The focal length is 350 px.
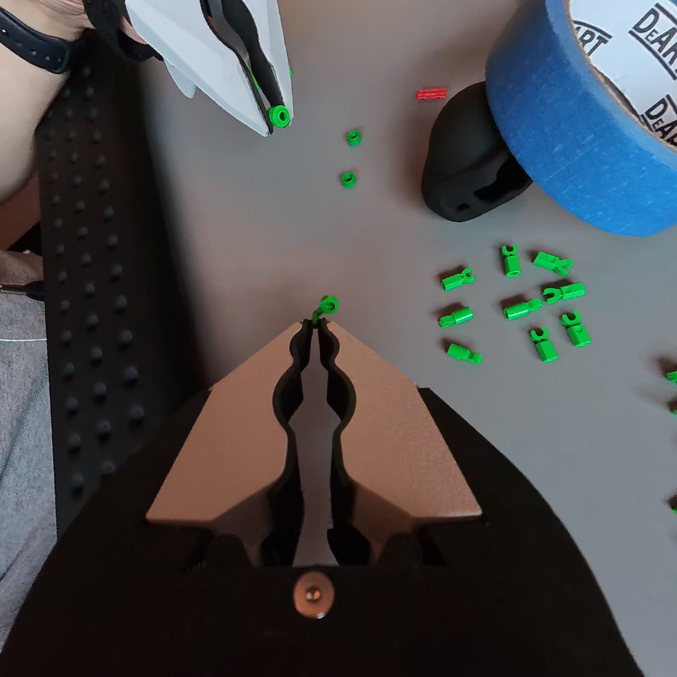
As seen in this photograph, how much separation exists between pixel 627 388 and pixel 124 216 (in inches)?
10.65

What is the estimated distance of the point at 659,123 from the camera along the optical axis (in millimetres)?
157

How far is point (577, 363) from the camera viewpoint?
0.486 ft

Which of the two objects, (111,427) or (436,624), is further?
(111,427)

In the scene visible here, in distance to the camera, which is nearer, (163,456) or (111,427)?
(163,456)

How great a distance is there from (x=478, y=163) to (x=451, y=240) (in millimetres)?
41

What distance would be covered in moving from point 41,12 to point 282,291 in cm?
22.5

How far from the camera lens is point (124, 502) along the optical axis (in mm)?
63

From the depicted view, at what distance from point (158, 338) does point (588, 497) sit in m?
0.206

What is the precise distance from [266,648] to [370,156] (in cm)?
21.4

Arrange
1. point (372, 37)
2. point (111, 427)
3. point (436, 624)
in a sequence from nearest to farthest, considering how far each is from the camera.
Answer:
point (436, 624) < point (111, 427) < point (372, 37)

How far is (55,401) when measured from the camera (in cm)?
18.7

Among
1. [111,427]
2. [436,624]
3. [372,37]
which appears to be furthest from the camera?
[372,37]

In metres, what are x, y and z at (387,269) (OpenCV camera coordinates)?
(0.024, -0.035, 0.180)

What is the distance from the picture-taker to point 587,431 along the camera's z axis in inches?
5.54

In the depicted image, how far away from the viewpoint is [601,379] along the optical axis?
145 mm

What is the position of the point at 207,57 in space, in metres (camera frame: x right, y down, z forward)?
(-0.053, -0.112, 0.141)

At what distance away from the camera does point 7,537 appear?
0.666 feet

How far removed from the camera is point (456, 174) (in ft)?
0.480

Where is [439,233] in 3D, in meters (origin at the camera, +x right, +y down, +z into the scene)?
(0.049, -0.052, 0.179)

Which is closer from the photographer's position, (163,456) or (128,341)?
(163,456)

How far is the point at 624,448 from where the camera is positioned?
137 millimetres

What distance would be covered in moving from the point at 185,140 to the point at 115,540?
0.869ft
